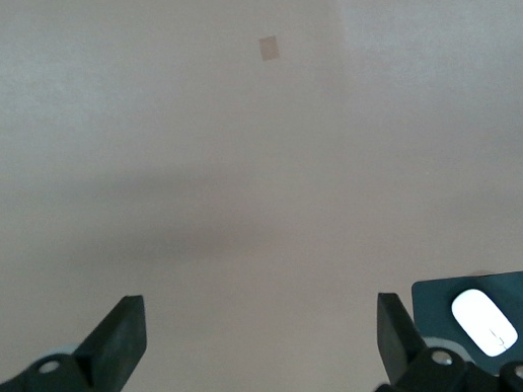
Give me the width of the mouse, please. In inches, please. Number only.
2.3
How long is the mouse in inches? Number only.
4.2
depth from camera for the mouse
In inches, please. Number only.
22.2
